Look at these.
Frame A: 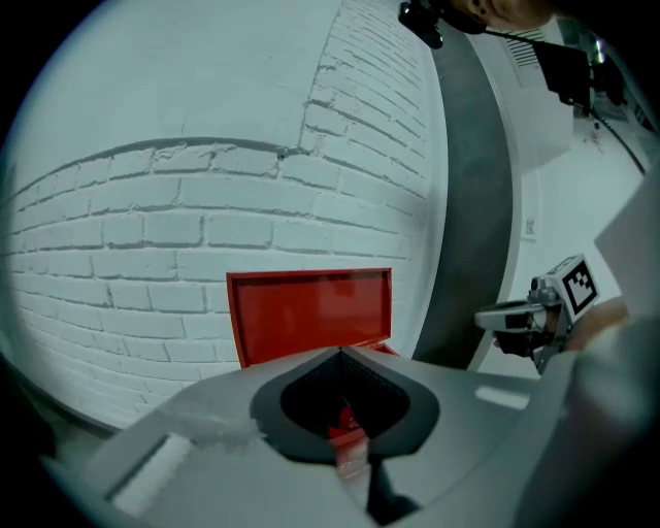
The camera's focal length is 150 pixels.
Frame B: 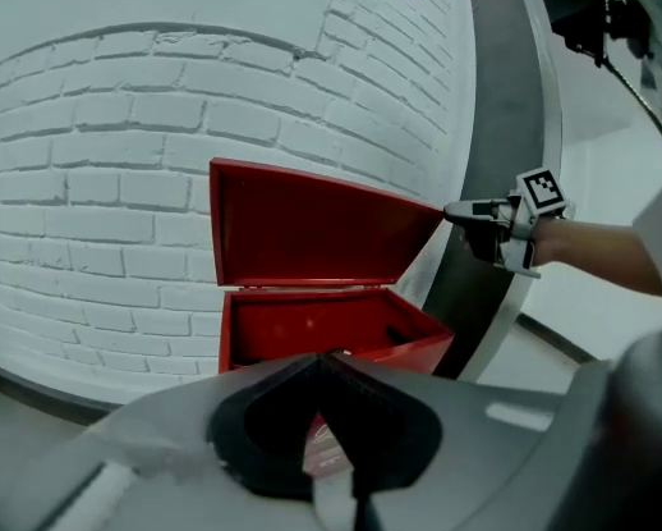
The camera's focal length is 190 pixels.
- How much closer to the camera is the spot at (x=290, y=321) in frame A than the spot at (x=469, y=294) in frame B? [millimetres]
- 153 mm
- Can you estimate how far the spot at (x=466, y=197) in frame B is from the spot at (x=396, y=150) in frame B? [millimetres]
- approximately 241 mm
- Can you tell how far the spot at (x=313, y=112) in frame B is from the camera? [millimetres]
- approximately 273 mm
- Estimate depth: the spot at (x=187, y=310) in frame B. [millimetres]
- approximately 306 mm
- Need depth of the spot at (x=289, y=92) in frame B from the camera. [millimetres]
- approximately 242 mm
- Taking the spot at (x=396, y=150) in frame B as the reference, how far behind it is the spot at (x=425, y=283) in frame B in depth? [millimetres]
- approximately 166 mm
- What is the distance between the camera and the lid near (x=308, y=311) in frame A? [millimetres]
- approximately 309 mm
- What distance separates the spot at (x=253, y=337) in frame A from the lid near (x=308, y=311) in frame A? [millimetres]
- approximately 122 mm
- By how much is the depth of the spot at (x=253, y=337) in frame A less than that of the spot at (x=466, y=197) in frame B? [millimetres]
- 182 mm
